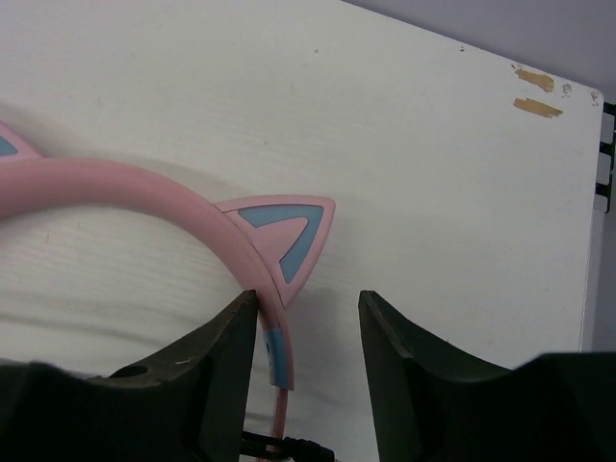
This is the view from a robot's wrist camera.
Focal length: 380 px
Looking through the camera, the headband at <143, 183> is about 6.1 inches away.
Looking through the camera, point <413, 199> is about 7.9 inches away.
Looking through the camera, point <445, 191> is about 8.0 inches away.
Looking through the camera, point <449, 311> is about 7.7 inches away.
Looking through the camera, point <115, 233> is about 6.8 inches away.
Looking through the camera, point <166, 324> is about 6.8 inches away.
